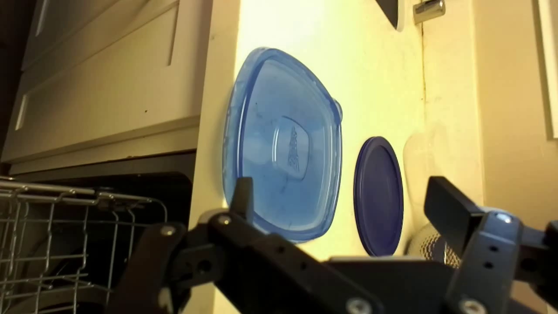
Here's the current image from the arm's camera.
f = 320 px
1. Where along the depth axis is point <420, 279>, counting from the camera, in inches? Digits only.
3.5
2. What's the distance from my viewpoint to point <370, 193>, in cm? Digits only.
44.7
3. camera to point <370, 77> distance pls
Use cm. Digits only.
50.0
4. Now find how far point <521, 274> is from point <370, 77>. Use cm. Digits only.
42.5
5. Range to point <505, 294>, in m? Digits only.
0.071
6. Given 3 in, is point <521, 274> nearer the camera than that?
Nope.
